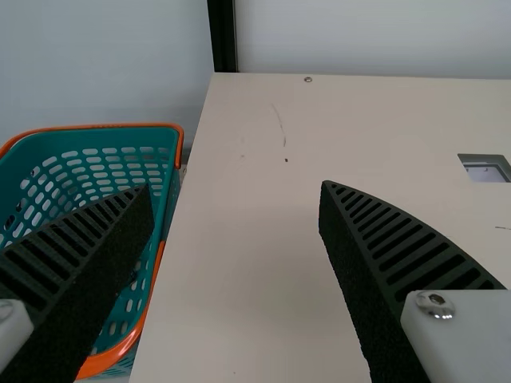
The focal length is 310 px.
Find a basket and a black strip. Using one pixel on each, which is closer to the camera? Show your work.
Basket: at (56, 169), depth ≈ 55.5 cm
Black strip: at (226, 21), depth ≈ 50.2 cm
Depths: 50.2 < 55.5
Closer to the camera: black strip
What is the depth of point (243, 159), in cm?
41.3
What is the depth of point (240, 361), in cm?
25.9
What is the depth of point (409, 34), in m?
0.545
